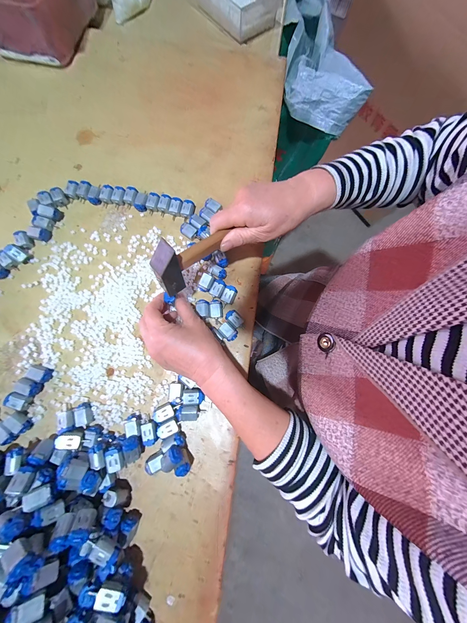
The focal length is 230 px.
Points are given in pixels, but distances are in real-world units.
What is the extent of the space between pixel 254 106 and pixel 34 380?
595 millimetres

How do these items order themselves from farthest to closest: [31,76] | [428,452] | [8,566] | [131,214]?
[31,76] → [131,214] → [8,566] → [428,452]

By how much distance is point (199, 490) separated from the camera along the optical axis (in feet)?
0.966

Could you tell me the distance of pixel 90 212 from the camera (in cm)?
38.8

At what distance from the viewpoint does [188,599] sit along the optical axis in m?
0.270

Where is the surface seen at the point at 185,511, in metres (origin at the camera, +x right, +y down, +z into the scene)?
(-0.061, 0.252, 0.289)

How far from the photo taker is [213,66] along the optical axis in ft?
1.516

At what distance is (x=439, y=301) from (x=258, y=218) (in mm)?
187

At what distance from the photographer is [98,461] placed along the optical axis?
271 mm

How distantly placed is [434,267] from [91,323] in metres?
0.422

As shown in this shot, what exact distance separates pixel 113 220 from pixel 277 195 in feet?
0.918

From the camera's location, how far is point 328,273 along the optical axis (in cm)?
42.7

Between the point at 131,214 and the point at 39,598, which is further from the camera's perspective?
the point at 131,214

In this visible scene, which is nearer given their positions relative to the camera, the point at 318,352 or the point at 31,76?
the point at 318,352

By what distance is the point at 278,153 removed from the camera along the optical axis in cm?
57.0

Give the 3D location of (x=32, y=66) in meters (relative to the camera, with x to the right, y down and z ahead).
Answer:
(-0.383, -0.466, 0.435)

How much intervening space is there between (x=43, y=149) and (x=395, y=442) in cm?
66.5

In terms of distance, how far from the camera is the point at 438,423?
0.541 feet

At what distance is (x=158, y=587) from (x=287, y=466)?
0.214m

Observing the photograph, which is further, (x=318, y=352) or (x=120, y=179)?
(x=120, y=179)

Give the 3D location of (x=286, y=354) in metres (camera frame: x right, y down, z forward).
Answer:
(0.097, 0.079, 0.419)

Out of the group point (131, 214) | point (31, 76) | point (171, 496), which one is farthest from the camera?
point (31, 76)

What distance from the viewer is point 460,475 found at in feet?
0.496
